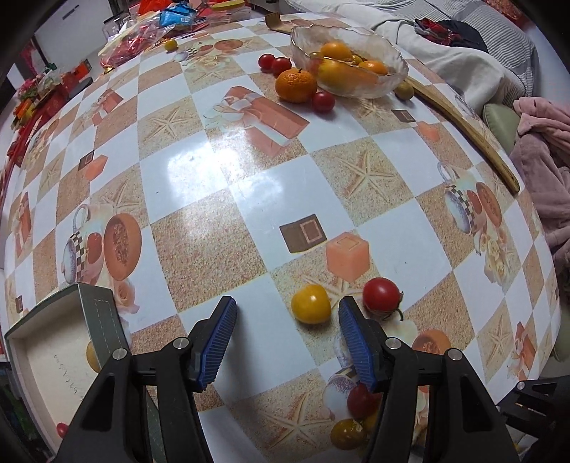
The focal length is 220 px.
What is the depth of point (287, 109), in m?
0.169
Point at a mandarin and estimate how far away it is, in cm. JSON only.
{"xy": [295, 85], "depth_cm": 15.0}
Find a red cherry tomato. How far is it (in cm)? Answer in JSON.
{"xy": [381, 295], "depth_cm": 11.3}
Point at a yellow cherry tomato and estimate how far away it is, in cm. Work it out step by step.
Position in the image: (311, 303)
Opposite edges: (290, 308), (330, 301)
Apparent size = √((330 − 290)² + (308 − 301)²) = 41 px
Physical size ≈ 2.2 cm
Depth = focal length × physical size ÷ apparent size = 220 × 2.2 ÷ 41 = 11.8 cm
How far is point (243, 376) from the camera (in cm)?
11.3
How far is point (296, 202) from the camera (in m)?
0.145
